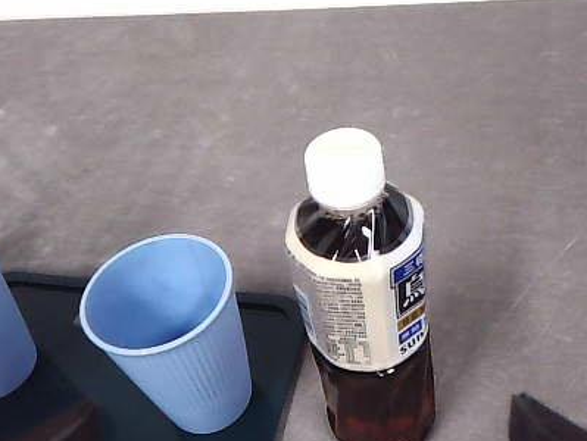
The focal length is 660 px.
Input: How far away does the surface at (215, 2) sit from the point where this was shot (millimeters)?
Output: 780 mm
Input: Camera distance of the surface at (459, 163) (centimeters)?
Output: 54.4 cm
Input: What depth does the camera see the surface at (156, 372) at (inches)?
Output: 13.4 in
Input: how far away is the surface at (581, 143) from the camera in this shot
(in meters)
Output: 0.538 m
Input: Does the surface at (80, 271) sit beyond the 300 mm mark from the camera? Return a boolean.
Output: True
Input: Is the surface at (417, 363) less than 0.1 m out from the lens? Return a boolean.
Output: False
